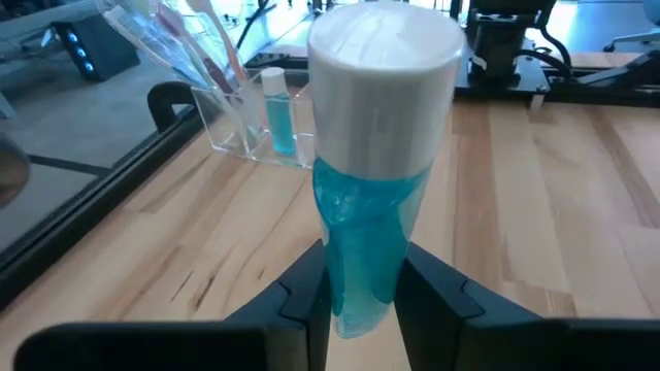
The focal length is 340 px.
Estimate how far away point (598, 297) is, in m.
0.225
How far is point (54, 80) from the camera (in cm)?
296.3
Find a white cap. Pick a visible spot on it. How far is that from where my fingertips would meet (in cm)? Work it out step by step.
Where the fingertips would meet: pixel (363, 246), depth ≈ 11.0 cm
White cap: pixel (273, 81), depth ≈ 32.6 cm
Ahead = object depth − fingertip depth = 32.6 − 11.0 = 21.6 cm
Right of the fingertips ≈ -6.7 cm
Down from the fingertips ≈ -12.3 cm
Total distance = √(ahead² + right² + down²) = √(21.6² + (-6.7)² + (-12.3)²) = 25.7 cm
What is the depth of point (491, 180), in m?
0.322
